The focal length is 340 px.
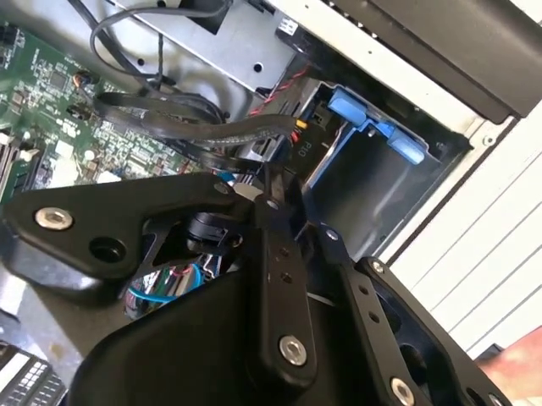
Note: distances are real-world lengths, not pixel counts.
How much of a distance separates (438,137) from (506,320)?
0.34 meters

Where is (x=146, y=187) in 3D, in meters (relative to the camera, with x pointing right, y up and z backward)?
(-0.034, 0.004, -0.093)

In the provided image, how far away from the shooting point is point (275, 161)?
162mm

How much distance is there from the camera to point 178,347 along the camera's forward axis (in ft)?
0.21

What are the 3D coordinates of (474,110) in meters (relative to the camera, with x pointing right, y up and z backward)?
(0.081, 0.036, -0.131)

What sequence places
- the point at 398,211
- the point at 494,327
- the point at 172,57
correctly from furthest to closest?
the point at 494,327 → the point at 172,57 → the point at 398,211

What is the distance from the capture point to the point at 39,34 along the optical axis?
27.1 cm

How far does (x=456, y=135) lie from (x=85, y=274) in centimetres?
14.2

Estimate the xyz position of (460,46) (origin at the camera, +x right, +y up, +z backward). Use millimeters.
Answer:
(70, 57, -122)

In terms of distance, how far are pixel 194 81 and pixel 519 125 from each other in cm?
28.5

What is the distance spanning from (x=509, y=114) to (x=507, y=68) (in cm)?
1.8

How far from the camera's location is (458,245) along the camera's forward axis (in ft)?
1.11

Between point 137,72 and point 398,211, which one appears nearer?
point 398,211

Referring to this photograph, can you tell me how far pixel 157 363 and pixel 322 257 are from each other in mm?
61

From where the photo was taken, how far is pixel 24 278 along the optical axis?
65mm

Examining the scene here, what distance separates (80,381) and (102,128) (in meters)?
0.28

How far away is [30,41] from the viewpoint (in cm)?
26.5

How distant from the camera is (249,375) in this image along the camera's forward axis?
6.5 cm

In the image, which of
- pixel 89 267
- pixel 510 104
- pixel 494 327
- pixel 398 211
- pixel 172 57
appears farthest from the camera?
pixel 494 327

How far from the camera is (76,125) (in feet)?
0.94

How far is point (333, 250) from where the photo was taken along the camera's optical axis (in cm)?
11.0

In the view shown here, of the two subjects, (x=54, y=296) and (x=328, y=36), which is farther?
(x=328, y=36)
